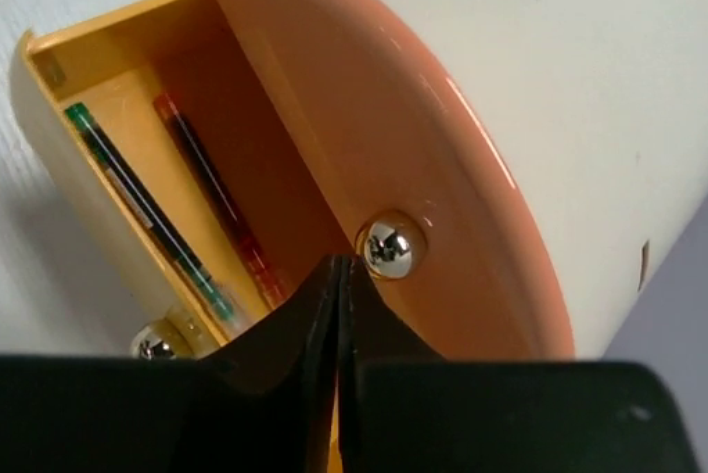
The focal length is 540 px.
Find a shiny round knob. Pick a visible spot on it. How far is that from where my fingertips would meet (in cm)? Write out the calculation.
Where the fingertips would meet: at (341, 267), depth: about 14.9 cm
Shiny round knob: at (390, 243), depth: about 17.0 cm
Forward = object depth - fingertip depth = 17.0 - 14.9 = 2.1 cm
Right of the fingertips: about 1.4 cm
Down from the fingertips: about -0.5 cm
Distance = sqrt(forward^2 + right^2 + down^2) = sqrt(2.1^2 + 1.4^2 + (-0.5)^2) = 2.6 cm
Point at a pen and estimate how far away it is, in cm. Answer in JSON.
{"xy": [187, 142], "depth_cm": 24.2}
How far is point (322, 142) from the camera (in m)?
0.183
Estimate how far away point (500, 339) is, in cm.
17.1
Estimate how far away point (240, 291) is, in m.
0.251
